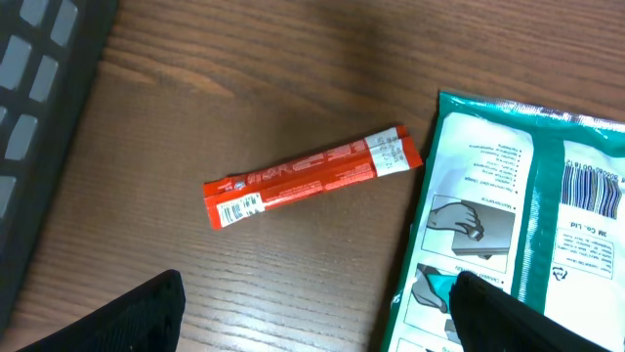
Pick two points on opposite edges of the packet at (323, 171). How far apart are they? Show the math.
Actual span ≈ 15.8 cm
Edges: (206, 208), (413, 143)
Span in pixels = √((413 − 206)² + (208 − 143)²) = 217 px
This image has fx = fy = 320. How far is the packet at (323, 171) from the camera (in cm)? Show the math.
Depth = focal length × actual span ÷ span in pixels = 320 × 15.8 ÷ 217 = 23.3 cm
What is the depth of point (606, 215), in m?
0.20
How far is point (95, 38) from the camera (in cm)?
22.6
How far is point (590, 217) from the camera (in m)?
0.20
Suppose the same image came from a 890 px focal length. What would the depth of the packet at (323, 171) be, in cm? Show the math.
Depth = focal length × actual span ÷ span in pixels = 890 × 15.8 ÷ 217 = 64.8 cm
